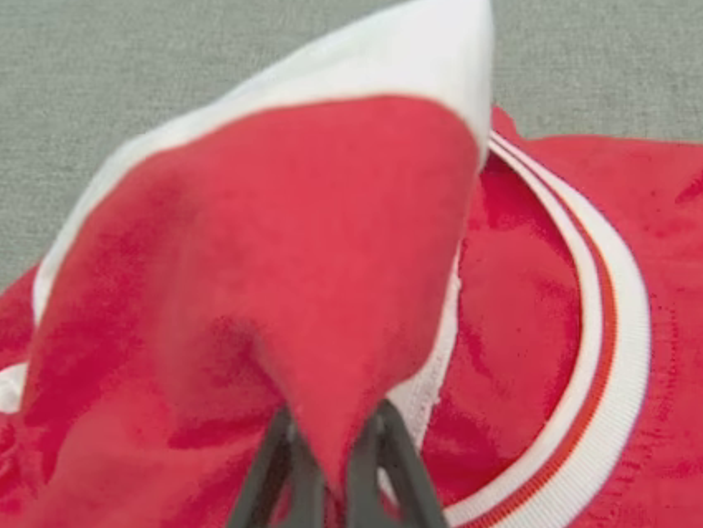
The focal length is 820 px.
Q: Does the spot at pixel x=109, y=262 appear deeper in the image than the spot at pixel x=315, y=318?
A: yes
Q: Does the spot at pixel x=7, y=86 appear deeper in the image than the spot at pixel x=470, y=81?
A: yes
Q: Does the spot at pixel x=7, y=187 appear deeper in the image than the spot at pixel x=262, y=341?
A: yes
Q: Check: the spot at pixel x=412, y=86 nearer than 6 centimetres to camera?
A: no
